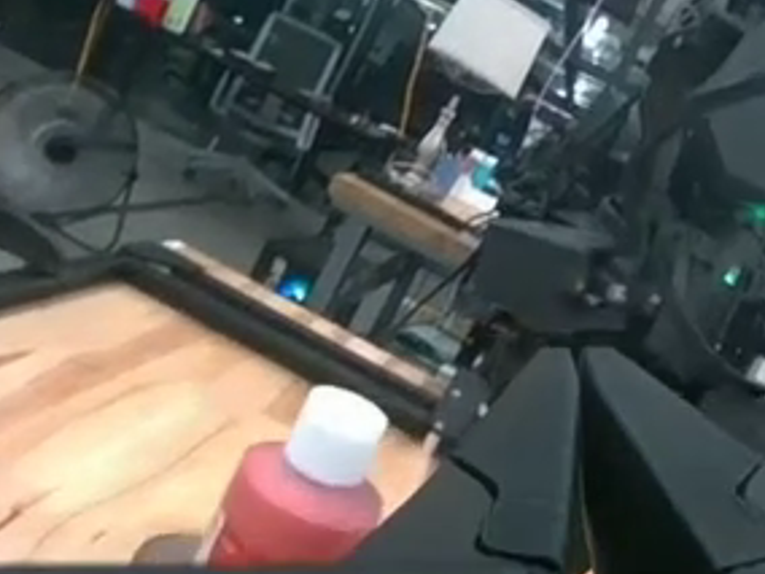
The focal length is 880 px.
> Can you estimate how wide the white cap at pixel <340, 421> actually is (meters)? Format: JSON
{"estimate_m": 0.03}
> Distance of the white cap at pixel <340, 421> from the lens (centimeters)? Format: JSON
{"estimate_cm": 27}
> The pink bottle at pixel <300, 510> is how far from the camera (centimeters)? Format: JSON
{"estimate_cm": 26}
